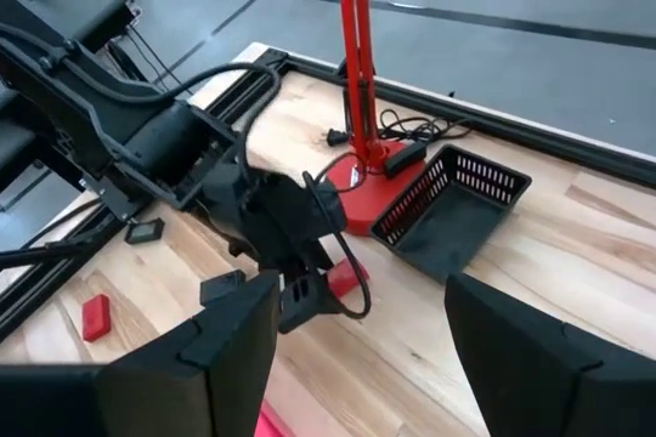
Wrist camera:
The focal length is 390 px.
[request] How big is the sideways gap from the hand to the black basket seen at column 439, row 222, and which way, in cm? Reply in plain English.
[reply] Around 12.6 centimetres right.
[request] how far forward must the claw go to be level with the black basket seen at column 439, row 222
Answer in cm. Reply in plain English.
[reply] 36.0 centimetres or so.
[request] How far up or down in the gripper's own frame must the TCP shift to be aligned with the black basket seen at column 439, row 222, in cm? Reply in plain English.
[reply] It's 11.8 centimetres down.
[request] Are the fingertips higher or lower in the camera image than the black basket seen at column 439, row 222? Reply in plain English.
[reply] The fingertips are lower in the camera image.
